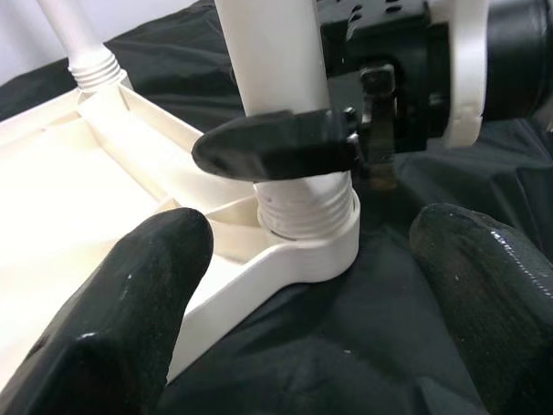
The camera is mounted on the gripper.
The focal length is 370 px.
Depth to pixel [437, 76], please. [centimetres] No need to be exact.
12
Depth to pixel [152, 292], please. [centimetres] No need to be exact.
7
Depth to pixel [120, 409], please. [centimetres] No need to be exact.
6
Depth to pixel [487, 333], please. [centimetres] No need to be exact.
7
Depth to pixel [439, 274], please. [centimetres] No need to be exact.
9
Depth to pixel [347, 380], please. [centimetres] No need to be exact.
15
